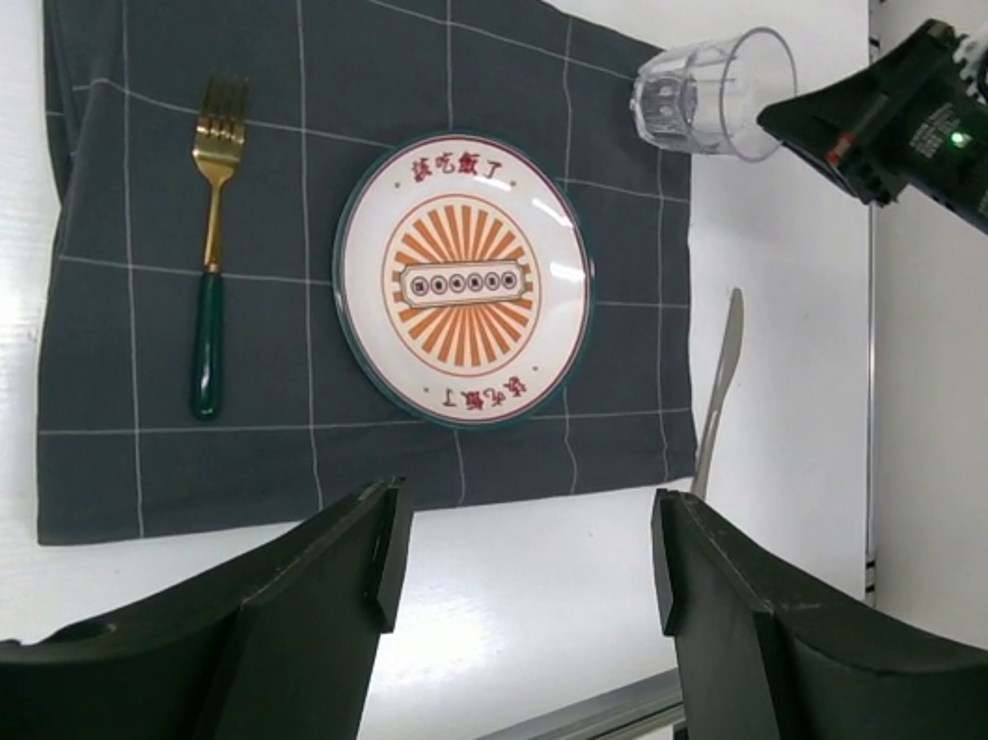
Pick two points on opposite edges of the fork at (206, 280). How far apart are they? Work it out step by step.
Physical span ≈ 19.1 cm
Endpoints: (194, 414), (225, 74)
Span in the image = √((225 − 194)² + (414 − 74)²) = 341 px
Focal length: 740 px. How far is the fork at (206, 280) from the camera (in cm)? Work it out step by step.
Distance from the camera = focal length × physical span ÷ span in the image = 740 × 19.1 ÷ 341 = 41.4 cm
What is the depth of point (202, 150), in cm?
40.4
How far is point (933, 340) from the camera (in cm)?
82.6
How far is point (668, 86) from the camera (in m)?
0.539
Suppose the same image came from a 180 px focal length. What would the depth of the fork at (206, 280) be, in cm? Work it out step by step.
Distance from the camera = focal length × physical span ÷ span in the image = 180 × 19.1 ÷ 341 = 10.1 cm
